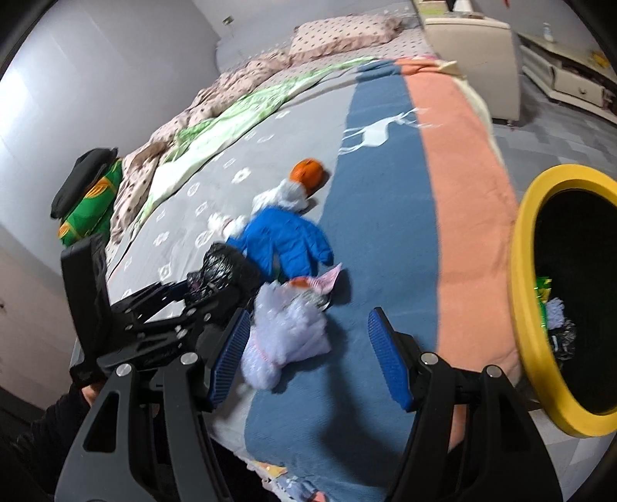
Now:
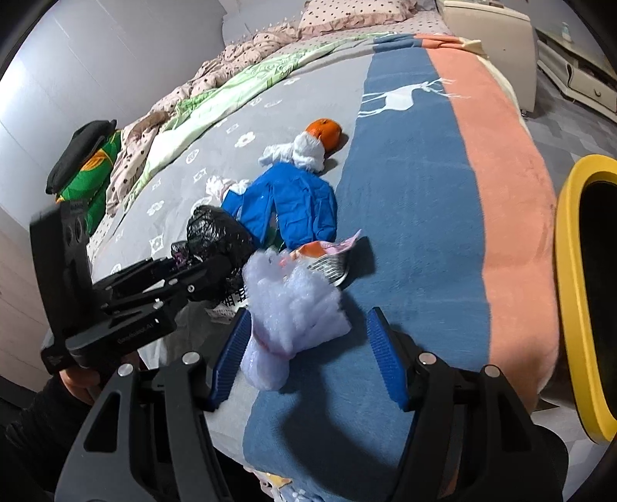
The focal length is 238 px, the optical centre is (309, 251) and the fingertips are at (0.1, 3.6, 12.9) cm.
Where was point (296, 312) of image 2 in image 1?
[292, 333]
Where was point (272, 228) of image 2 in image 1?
[276, 266]
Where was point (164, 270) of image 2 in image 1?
[174, 294]
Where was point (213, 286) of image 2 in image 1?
[226, 314]
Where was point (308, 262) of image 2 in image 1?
[296, 289]
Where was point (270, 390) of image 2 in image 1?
[265, 389]
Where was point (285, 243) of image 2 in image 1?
[288, 276]
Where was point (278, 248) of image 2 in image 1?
[280, 282]
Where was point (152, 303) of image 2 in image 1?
[175, 331]
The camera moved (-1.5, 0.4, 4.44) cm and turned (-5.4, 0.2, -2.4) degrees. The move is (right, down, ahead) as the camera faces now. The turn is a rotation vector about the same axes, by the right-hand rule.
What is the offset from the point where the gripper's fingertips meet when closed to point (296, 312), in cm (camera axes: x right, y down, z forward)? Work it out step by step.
Same point in image 1: (292, 333)
Lens distortion: small
With the camera's turn undone = (292, 333) rotated by (5.4, -0.2, 2.4) degrees = (289, 308)
Disparity in x = 289 - 296 = -7 px, too small to triangulate
Depth: about 11.7 cm
Right of the camera = (x - centre x) * depth / focal length = (296 - 309) * 11.7 / 238 = -0.6 cm
Down from the camera = (y - centre y) * depth / focal length = (312 - 251) * 11.7 / 238 = 3.0 cm
Offset = (right, down, depth) - fingertips = (-0.6, 3.0, 11.7) - (0.1, 3.6, 12.9) = (-0.7, -0.6, -1.2) cm
Would the fingertips close on that exact spot? yes
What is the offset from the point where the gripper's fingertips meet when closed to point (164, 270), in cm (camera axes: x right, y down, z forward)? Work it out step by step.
Same point in image 1: (174, 294)
Lens distortion: too large to triangulate
Depth: about 18.8 cm
Right of the camera: about -13.3 cm
Down from the camera: about 1.8 cm
Offset = (right, down, depth) - fingertips = (-13.3, 1.8, 18.8) - (0.1, 3.6, 12.9) = (-13.4, -1.8, 5.9) cm
Would the fingertips close on that exact spot? no
